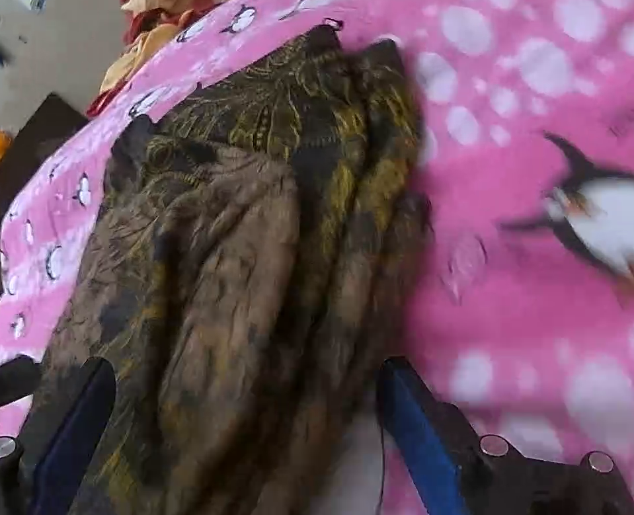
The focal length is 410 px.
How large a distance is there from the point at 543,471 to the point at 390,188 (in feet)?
0.312

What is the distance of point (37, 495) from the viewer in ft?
0.176

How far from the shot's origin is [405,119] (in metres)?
0.142

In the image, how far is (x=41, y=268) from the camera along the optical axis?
1.397 feet

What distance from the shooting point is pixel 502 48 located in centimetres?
12.6

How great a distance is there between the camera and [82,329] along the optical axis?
154mm

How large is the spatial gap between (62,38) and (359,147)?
1668 mm

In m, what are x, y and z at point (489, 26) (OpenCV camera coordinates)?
(0.071, -0.087, 0.130)

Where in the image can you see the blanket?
[567,158]

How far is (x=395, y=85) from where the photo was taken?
150mm

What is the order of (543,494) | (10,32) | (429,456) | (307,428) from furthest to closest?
(10,32) → (307,428) → (429,456) → (543,494)

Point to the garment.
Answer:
(237, 264)

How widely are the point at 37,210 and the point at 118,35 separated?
109.6 cm

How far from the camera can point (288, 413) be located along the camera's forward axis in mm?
115

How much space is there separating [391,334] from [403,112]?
80mm

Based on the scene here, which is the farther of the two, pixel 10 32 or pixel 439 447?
pixel 10 32

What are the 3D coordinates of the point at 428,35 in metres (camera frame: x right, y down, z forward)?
(0.052, -0.092, 0.152)

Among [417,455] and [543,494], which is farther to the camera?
[417,455]

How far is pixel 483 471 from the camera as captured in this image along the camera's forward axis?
0.073m
